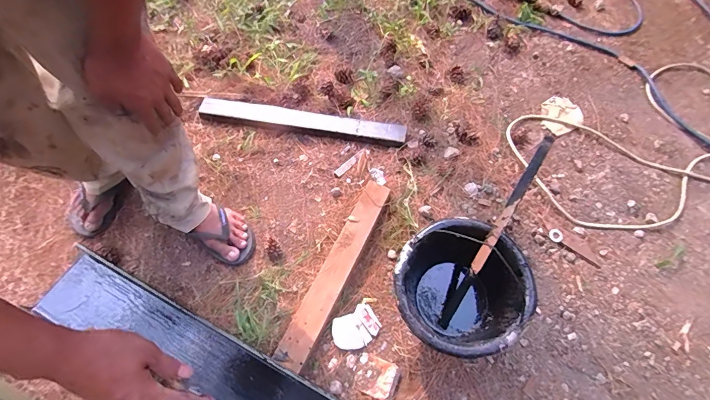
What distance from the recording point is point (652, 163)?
1.008 metres

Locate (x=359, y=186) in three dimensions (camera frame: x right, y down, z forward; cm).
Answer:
(1.3, -3.4, 94.9)

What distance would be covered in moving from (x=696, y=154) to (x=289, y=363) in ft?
4.029

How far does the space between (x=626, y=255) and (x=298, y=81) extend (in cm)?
97.1

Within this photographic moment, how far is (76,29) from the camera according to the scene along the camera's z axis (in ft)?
1.528

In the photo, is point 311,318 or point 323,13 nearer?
point 311,318

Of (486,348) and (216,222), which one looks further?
(216,222)

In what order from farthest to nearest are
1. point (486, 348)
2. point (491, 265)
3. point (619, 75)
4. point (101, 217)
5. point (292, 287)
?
1. point (619, 75)
2. point (101, 217)
3. point (292, 287)
4. point (491, 265)
5. point (486, 348)

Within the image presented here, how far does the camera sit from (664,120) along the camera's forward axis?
1072 millimetres

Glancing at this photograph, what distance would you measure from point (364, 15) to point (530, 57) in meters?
0.553

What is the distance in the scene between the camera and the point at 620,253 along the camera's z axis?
34.64 inches

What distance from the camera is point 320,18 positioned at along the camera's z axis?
1248 millimetres

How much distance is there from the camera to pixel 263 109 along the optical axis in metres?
1.612

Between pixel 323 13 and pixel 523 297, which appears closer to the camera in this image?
pixel 523 297

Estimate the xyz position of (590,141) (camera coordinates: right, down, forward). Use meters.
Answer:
(0.668, -0.165, 1.028)

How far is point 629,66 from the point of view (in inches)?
45.34

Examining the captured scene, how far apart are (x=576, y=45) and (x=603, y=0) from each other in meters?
0.253

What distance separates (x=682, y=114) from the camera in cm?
111.2

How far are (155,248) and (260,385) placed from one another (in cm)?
43.8

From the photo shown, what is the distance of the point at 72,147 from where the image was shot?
72.5 centimetres

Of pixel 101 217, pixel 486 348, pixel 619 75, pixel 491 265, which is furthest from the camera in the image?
pixel 619 75

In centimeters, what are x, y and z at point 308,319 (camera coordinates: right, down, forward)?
(-9.4, 24.5, 76.3)

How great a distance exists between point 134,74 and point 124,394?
39.1 centimetres
